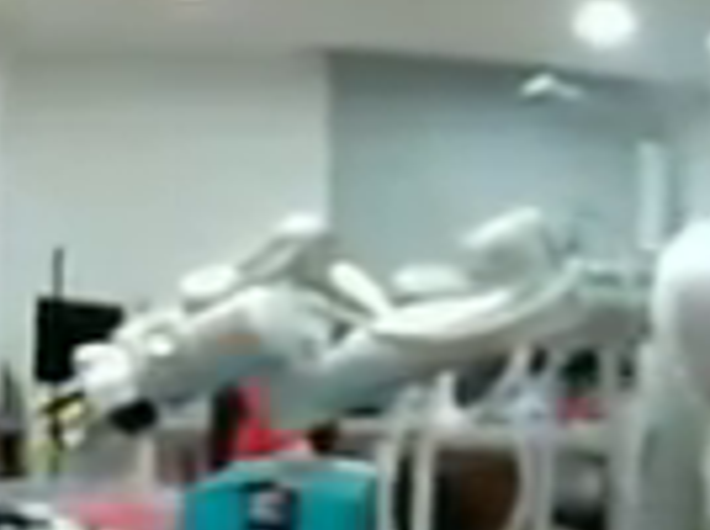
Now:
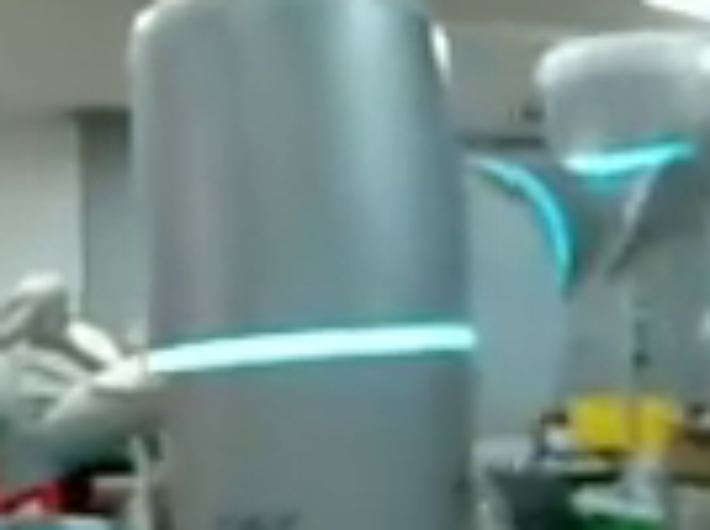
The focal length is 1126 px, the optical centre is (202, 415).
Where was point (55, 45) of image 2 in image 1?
out of view
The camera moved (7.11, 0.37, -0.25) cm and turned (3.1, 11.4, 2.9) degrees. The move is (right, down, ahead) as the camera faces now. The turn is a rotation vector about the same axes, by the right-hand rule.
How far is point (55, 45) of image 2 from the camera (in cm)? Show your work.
Match in image 1: out of view, so can't triangulate
Estimated depth ≈ 427.5 cm
